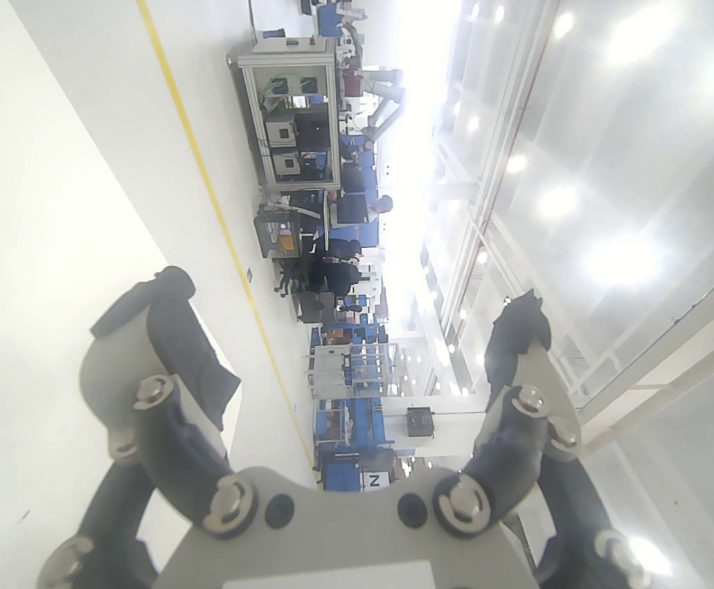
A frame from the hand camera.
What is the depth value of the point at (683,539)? 324.1 centimetres
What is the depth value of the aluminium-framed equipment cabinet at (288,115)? 305.1 centimetres
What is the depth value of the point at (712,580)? 301.6 centimetres
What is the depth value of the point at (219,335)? 228.7 centimetres
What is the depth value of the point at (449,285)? 698.7 centimetres
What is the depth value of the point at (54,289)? 34.9 centimetres
